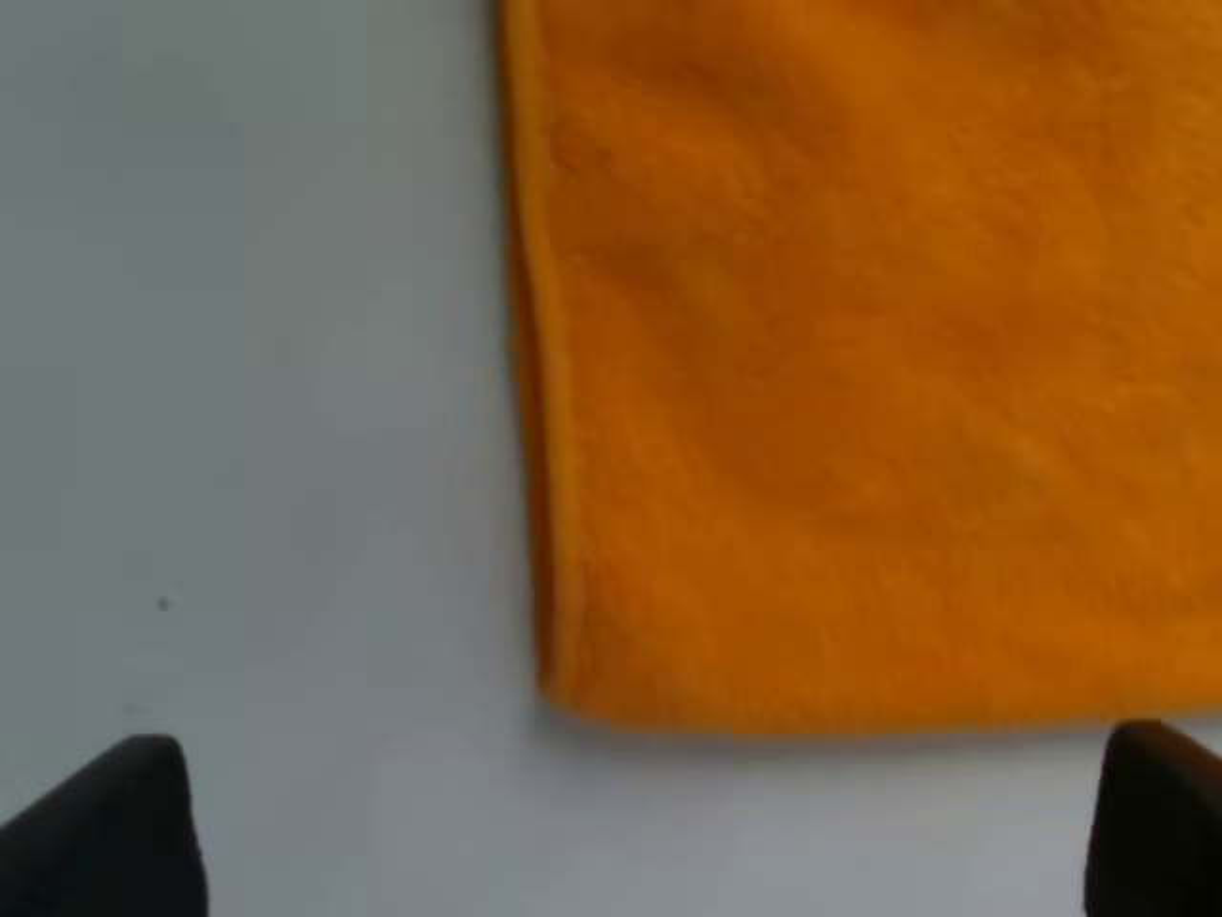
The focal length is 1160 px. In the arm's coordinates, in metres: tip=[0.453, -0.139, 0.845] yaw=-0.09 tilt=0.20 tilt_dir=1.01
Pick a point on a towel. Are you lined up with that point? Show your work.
Towel: pixel (860, 344)
Going straight down, the gripper lands at: (556, 490)
Gap right in the picture ≈ 0.061 m
Gap up in the picture ≈ 0.028 m
Picture right, in the arm's axes = (cos(yaw), sin(yaw)) = (cos(-0.09), sin(-0.09)) = (0.996, -0.090)
Picture up, in the arm's axes = (-sin(yaw), cos(yaw)) = (0.090, 0.996)
Move = gap right * picture right + gap up * picture up = 0.061 * (0.996, -0.090) + 0.028 * (0.090, 0.996) = (0.063, 0.022) m
New position = tip + move = (0.453, -0.139) + (0.063, 0.022) = (0.516, -0.117) m
Length of the move = sqrt(0.063^2 + 0.022^2) = 0.067 m
Lined up (within 0.02 m)? 0.067 >= 0.02, so no
